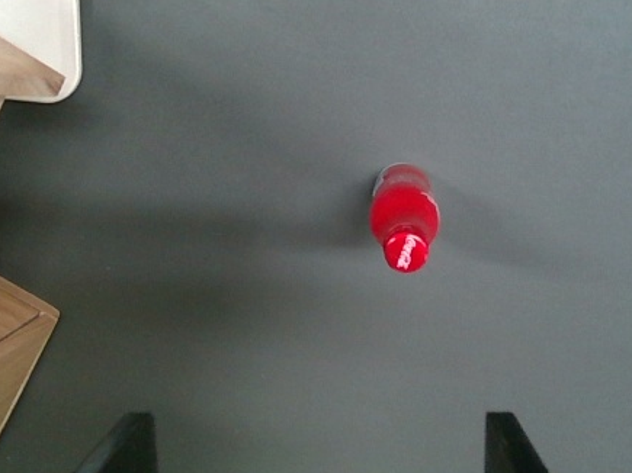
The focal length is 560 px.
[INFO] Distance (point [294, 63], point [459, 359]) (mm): 333
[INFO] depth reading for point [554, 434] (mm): 578
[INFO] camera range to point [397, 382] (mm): 581
